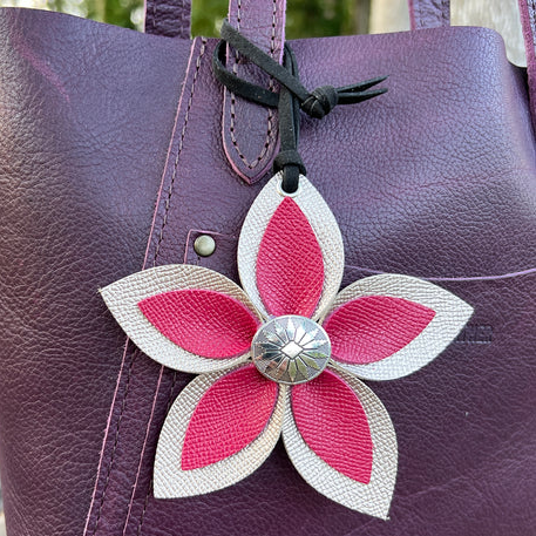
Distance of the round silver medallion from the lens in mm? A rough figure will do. Approx. 280mm.
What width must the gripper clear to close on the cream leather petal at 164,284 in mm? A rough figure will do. Approx. 32mm.
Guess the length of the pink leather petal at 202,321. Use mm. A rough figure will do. Approx. 38mm.
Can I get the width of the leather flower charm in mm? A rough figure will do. Approx. 103mm.
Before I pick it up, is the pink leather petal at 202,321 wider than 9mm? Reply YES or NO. YES.
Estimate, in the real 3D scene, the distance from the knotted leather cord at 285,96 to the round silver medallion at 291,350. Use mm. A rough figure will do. Approx. 83mm.
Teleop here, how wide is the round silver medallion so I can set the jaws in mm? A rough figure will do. Approx. 24mm.
